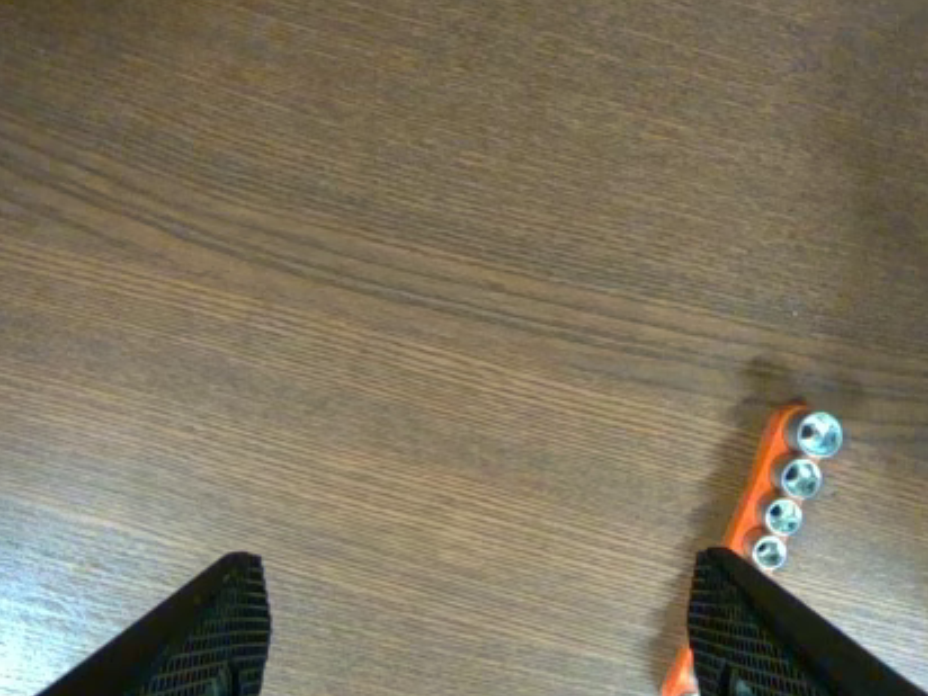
The left/right displacement of the rail at x=766, y=474 relative to the tool tip is 10.1 cm to the right.
From where the picture was taken, the rail at x=766, y=474 is about 26.0 cm away.
